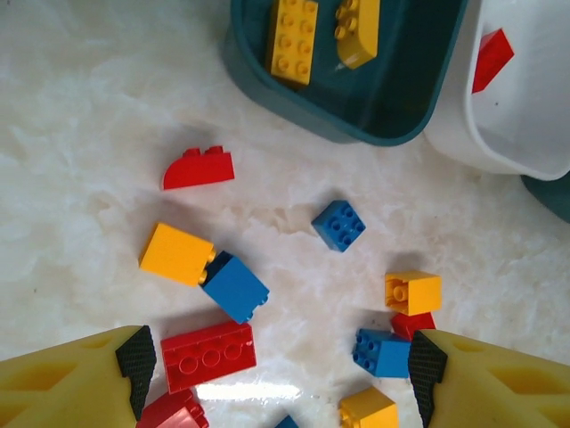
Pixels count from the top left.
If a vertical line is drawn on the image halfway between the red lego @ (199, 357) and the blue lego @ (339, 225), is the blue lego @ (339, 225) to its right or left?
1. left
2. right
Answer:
2.
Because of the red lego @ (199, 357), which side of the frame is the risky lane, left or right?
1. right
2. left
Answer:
2.
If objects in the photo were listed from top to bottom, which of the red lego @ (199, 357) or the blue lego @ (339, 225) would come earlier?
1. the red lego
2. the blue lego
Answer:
2.
